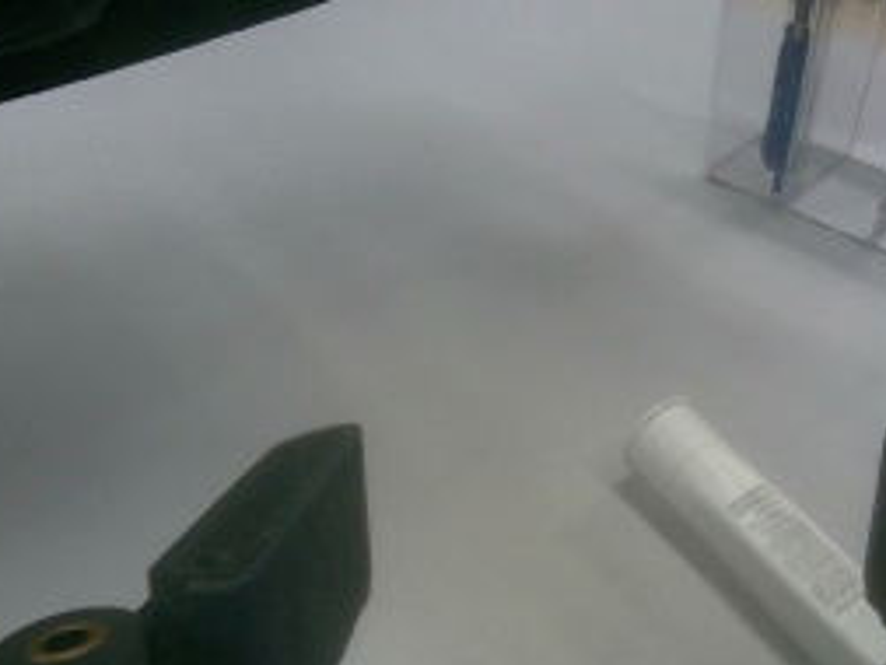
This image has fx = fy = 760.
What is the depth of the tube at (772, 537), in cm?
19.2
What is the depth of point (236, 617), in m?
0.07
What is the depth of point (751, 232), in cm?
31.5
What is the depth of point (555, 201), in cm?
33.5
